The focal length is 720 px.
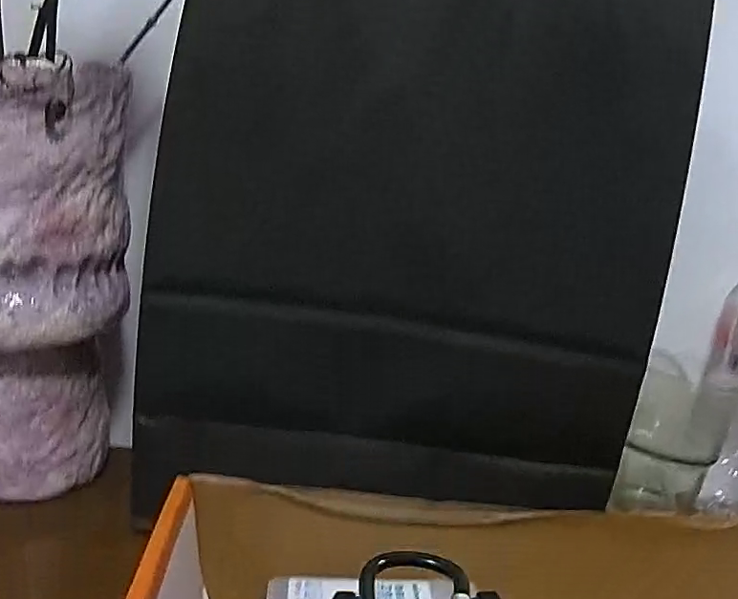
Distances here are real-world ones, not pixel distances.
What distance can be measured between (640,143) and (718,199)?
16.6 centimetres

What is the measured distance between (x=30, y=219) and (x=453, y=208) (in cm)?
20.2

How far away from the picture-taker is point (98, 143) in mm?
341

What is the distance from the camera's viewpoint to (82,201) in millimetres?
340

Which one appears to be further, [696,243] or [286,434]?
[696,243]

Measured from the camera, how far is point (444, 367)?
0.35 m

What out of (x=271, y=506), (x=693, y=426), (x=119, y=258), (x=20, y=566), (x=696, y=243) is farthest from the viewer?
(x=696, y=243)

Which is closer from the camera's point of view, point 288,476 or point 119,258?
point 288,476

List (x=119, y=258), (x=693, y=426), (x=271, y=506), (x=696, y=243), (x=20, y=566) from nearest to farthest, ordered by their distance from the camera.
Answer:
(x=271, y=506) → (x=20, y=566) → (x=119, y=258) → (x=693, y=426) → (x=696, y=243)

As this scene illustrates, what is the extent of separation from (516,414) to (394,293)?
3.39 inches

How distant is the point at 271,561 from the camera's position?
28.2 cm

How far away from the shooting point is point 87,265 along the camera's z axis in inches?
13.82

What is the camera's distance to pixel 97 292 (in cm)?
35.9

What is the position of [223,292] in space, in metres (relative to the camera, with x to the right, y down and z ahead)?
(-0.069, -0.004, 0.338)

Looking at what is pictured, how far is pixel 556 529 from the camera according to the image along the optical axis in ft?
0.94

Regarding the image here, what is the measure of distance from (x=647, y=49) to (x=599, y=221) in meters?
0.09

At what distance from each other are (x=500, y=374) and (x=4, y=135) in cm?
26.9

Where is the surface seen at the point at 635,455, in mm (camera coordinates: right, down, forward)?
(165, 93, 415)

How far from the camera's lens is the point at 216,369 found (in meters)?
0.34

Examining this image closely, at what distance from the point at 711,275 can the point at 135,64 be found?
401 mm

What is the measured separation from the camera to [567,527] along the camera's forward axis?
0.939 ft

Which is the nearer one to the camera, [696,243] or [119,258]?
[119,258]

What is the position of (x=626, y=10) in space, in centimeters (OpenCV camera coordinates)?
(11.9, -14.4, 31.1)
